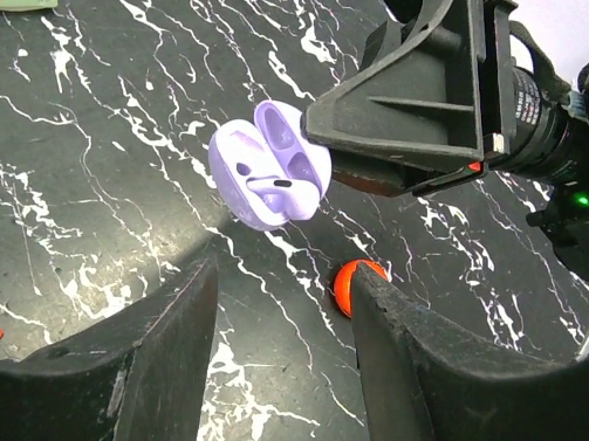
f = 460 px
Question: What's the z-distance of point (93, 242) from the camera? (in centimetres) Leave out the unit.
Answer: 31.0

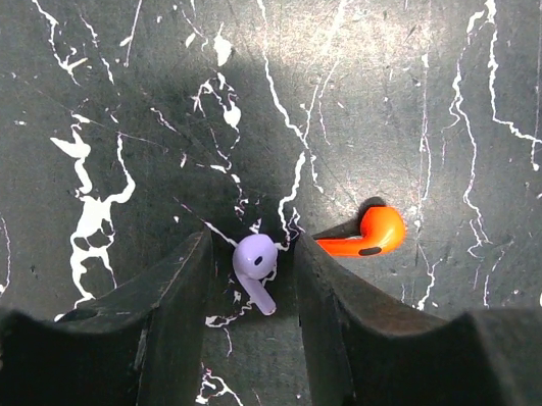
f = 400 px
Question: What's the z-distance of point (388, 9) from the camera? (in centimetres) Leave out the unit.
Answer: 13.2

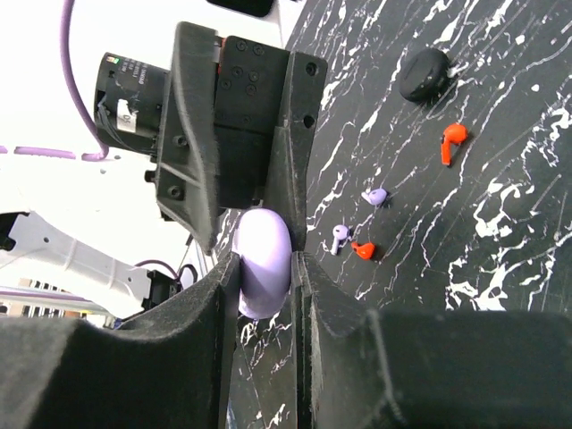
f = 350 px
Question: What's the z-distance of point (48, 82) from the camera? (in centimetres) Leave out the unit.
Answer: 61.5

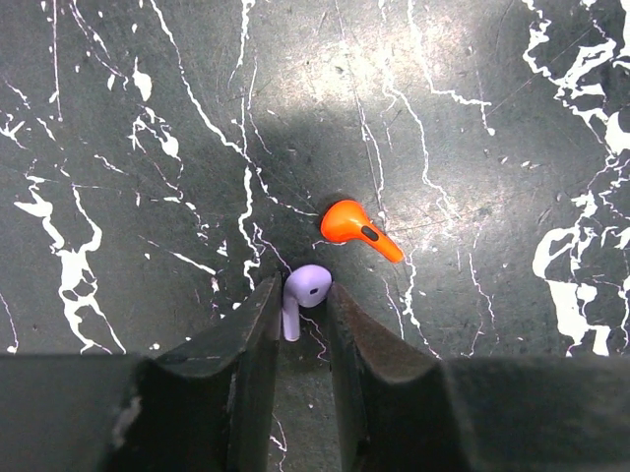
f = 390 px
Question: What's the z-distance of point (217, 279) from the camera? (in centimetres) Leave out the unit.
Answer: 15.1

